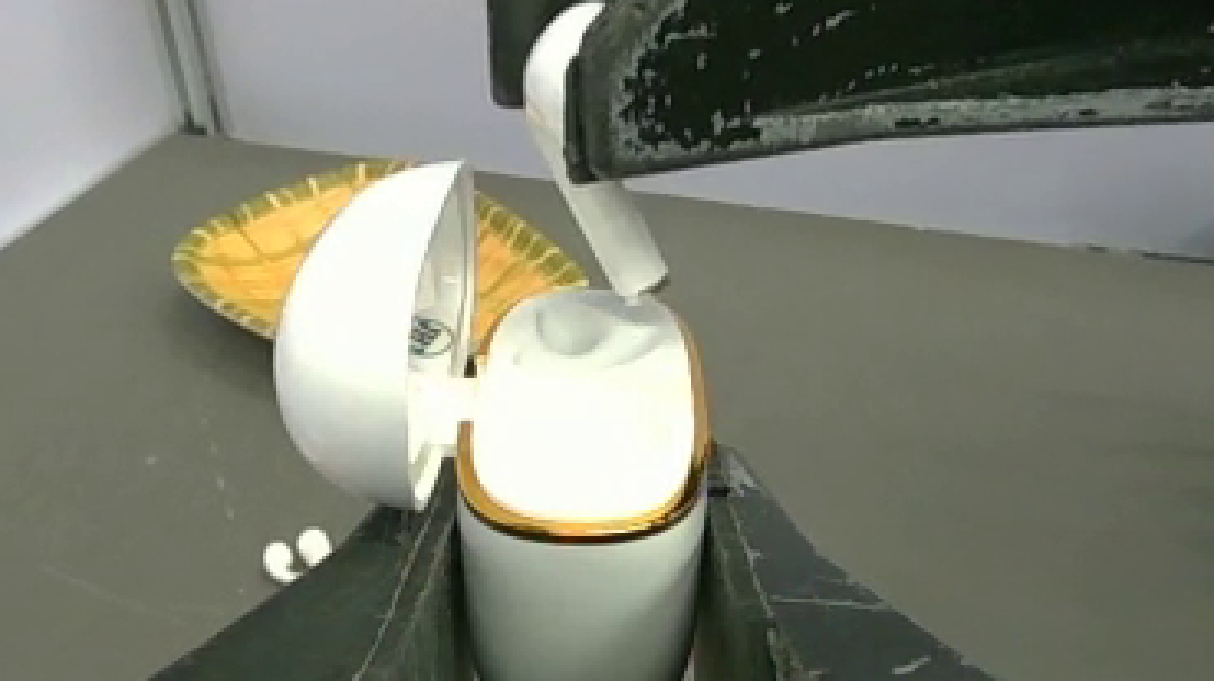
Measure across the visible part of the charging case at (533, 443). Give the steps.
Physical size ≈ 5.1 cm
Edges: (348, 202), (688, 645)
Apparent size = √((688 − 348)² + (645 − 202)²) = 558 px
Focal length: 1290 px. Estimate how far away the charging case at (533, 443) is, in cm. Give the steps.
Distance from the camera = focal length × physical size ÷ apparent size = 1290 × 5.1 ÷ 558 = 11.8 cm
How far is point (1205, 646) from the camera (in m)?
0.471
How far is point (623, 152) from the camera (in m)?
0.117
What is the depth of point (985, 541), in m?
0.526
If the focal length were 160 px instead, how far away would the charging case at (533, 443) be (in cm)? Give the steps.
Distance from the camera = focal length × physical size ÷ apparent size = 160 × 5.1 ÷ 558 = 1.5 cm
